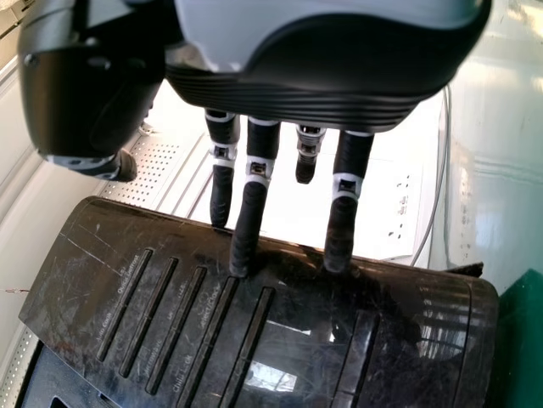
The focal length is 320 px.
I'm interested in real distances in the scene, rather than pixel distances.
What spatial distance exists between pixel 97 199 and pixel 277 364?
0.503 feet

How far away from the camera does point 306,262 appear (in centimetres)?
13.0

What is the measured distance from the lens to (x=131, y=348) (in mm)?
124

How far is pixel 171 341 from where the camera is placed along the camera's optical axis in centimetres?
12.3

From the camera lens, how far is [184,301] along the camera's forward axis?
13.3 cm

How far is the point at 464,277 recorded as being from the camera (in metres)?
0.107

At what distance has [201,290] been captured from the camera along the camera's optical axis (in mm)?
135

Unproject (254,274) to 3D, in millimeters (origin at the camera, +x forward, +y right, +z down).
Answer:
(134, -17, 33)

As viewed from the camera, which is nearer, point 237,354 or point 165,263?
point 237,354

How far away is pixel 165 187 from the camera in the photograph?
1.425 ft

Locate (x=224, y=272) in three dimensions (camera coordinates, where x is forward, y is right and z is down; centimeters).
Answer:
(13.7, -3.1, 3.3)

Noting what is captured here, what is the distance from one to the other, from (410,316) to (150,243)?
0.129 m

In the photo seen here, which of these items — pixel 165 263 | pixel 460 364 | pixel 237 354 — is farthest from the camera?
pixel 165 263

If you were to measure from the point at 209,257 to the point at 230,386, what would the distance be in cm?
6.0

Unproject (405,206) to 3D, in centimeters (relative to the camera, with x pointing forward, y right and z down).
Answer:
(33.7, 12.3, 0.9)

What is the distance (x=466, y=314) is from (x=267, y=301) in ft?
0.249

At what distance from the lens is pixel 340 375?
0.099 m

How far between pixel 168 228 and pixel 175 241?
0.036 feet

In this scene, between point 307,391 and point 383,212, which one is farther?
point 383,212

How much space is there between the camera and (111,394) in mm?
112

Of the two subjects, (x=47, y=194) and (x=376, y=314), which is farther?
(x=47, y=194)

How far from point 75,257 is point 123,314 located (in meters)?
0.057

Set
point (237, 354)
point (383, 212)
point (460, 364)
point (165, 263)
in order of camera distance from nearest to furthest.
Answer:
point (460, 364)
point (237, 354)
point (165, 263)
point (383, 212)
